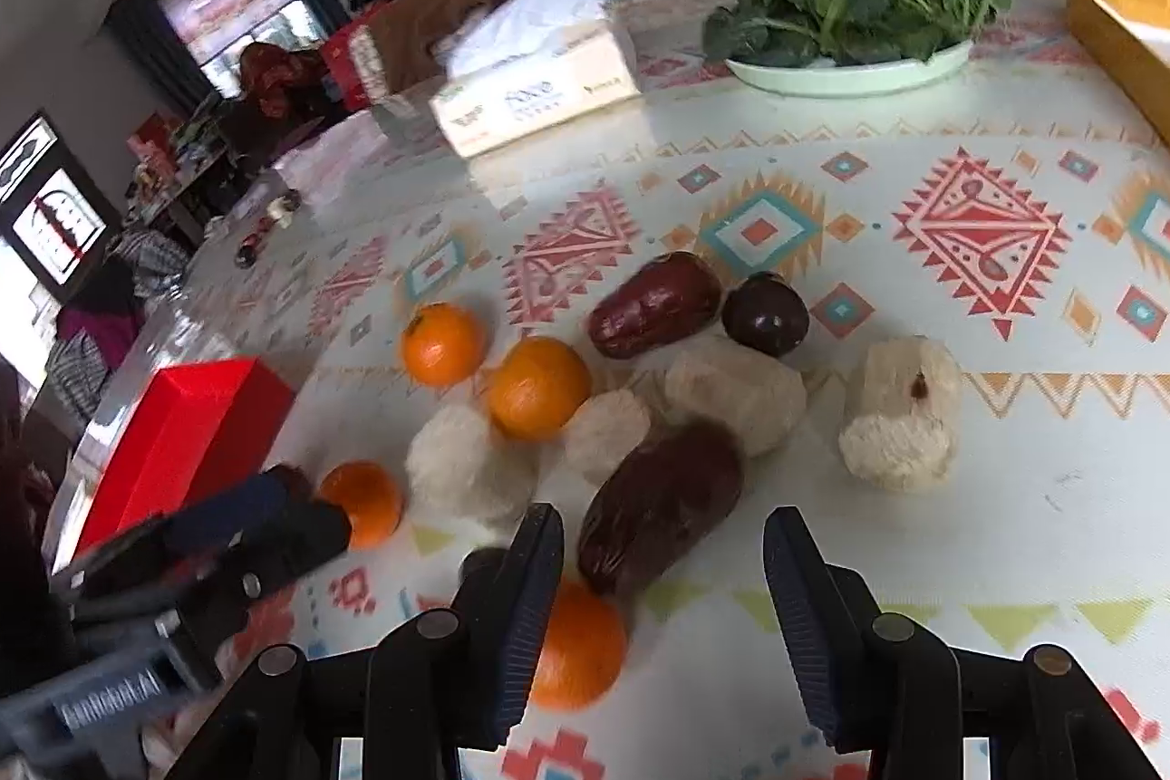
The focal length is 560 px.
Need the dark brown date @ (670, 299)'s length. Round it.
roughly 5 cm
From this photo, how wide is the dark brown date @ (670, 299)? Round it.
roughly 3 cm
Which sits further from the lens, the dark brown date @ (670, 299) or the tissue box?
the tissue box
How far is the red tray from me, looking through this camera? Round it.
roughly 31 cm
